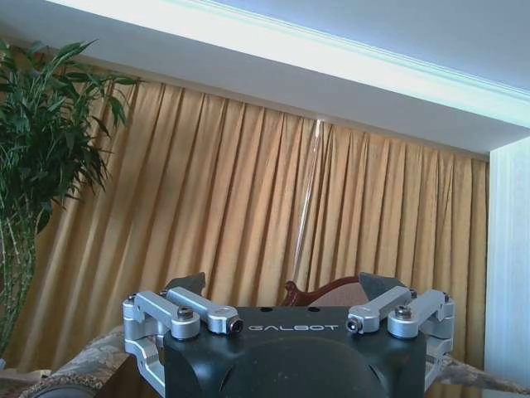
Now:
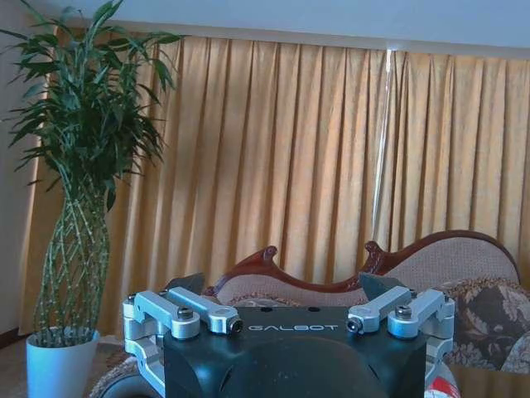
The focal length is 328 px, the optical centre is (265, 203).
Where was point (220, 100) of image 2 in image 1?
[167, 140]
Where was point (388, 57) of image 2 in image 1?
[318, 126]
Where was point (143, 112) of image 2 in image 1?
[91, 142]
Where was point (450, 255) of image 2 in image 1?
[353, 297]
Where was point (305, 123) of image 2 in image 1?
[242, 171]
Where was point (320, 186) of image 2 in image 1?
[250, 229]
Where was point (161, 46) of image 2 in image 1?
[117, 85]
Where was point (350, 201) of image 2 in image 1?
[276, 245]
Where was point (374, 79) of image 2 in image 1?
[305, 141]
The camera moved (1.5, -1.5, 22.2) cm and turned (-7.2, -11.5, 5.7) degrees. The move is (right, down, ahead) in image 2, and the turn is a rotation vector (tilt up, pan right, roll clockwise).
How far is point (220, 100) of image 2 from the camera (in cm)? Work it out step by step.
Same point in image 1: (167, 140)
Lens distortion: small
Corrected for the turn = (167, 140) rotated by (7.2, 11.5, -5.7) degrees = (226, 106)
Shift in x = 226 - 220 = 6 px, too small to triangulate
Depth by eye ~ 241.4 cm
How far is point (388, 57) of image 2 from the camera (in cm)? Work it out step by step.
Same point in image 1: (318, 126)
Lens distortion: small
Corrected for the turn = (318, 126) rotated by (7.2, 11.5, -5.7) degrees = (381, 66)
Shift in y = 66 - 57 = 9 px, too small to triangulate
Depth by eye ~ 238.9 cm
